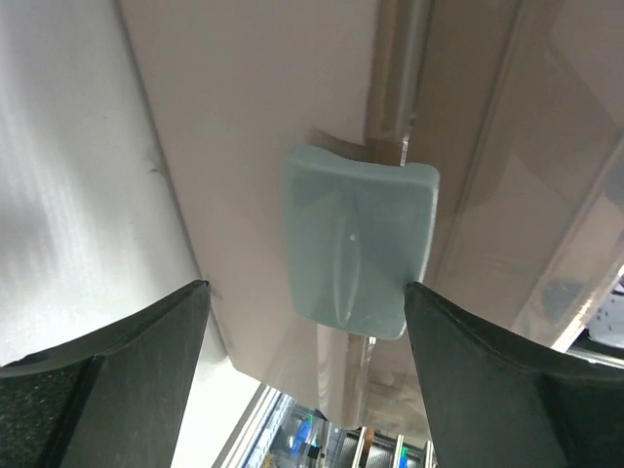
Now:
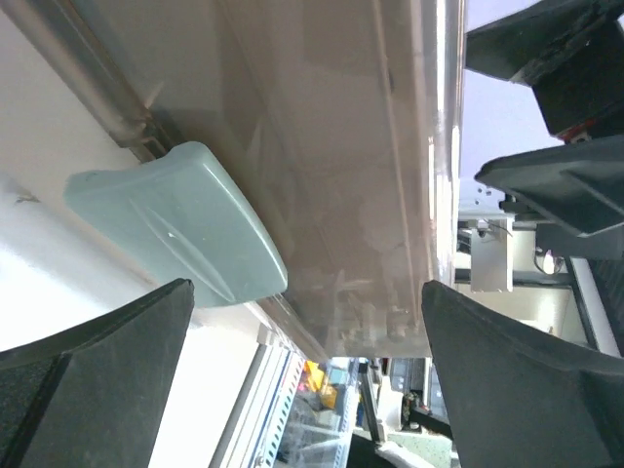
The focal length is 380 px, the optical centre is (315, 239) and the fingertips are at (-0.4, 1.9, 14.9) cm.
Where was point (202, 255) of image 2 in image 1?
[359, 270]
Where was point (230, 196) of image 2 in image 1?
[430, 228]
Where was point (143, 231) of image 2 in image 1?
[328, 224]
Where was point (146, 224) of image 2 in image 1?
[337, 218]
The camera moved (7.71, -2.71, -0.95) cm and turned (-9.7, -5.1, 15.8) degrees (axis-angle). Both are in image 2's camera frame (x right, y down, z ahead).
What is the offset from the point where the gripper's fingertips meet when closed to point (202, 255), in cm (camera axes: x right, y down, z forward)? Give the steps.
Same point in image 1: (359, 270)
Lens distortion: small
Corrected for the turn = (359, 270) rotated by (9.7, 5.1, -15.8) degrees = (392, 188)
Disparity in x = 392 - 202 = 190 px
Pixels from centre = 392 - 315 = 77 px
Depth = (focal length * move right - pixels from centre * move ahead) / disparity = (380 * 7.71 - 77 * (-0.95)) / 190 = (2929.8 - (-73.15)) / 190 = 3002.95 / 190 = 15.8 cm
Right of the camera = (x - centre x) * depth / focal length = (202 - 315) * 15.8 / 380 = -4.7 cm
Down from the camera = (y - centre y) * depth / focal length = (255 - 239) * 15.8 / 380 = 0.7 cm
Offset = (right, down, depth) - fingertips = (-4.7, 0.7, 15.8) - (-0.4, 1.9, 14.9) = (-4.3, -1.2, 0.9) cm
Between the fingers? maybe
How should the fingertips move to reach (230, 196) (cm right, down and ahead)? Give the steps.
Same point in image 1: (430, 228)
Lens distortion: small
Corrected for the turn = (430, 228) rotated by (9.7, 5.1, -15.8) degrees = (454, 124)
Disparity in x = 454 - 230 = 224 px
Pixels from centre = 454 - 315 = 139 px
Depth = (focal length * move right - pixels from centre * move ahead) / disparity = (380 * 7.71 - 139 * (-0.95)) / 224 = (2929.8 - (-132.05)) / 224 = 3061.85 / 224 = 13.7 cm
Right of the camera = (x - centre x) * depth / focal length = (230 - 315) * 13.7 / 380 = -3.1 cm
Down from the camera = (y - centre y) * depth / focal length = (196 - 239) * 13.7 / 380 = -1.6 cm
Offset = (right, down, depth) - fingertips = (-3.1, -1.6, 13.7) - (-0.4, 1.9, 14.9) = (-2.7, -3.5, -1.2) cm
Between the fingers? no
